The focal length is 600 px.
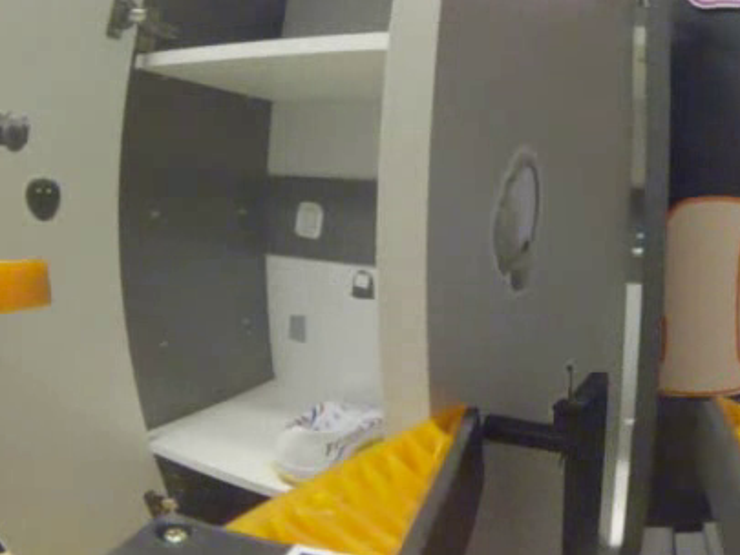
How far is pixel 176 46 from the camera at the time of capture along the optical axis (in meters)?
0.588

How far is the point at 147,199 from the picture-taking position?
613 millimetres

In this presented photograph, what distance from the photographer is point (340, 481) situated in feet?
0.401

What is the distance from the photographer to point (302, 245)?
79.6 cm

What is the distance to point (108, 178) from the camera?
21.66 inches

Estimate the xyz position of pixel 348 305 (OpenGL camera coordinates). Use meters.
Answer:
(-0.030, -0.042, -0.781)

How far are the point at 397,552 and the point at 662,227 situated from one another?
284mm

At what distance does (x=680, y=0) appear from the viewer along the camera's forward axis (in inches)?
22.89

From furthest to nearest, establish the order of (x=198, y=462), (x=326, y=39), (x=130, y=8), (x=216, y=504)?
(x=216, y=504)
(x=198, y=462)
(x=130, y=8)
(x=326, y=39)

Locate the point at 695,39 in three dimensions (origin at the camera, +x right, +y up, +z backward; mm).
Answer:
(385, 328, -578)

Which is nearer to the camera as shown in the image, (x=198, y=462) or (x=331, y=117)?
(x=198, y=462)

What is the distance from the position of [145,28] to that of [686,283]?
69.3 centimetres

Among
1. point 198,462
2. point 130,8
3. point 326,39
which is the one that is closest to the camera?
point 326,39

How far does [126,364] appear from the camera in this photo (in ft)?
1.969

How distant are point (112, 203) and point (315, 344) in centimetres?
36.1

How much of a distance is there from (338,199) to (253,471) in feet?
1.289

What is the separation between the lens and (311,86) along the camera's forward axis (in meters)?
0.621

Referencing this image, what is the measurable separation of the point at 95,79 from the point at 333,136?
0.337 meters

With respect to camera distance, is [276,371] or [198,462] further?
[276,371]

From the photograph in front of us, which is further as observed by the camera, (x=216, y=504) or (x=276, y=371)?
(x=276, y=371)

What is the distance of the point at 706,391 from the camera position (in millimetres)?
629

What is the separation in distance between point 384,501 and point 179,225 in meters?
0.606

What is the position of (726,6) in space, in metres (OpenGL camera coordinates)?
(0.421, 0.376, -0.548)
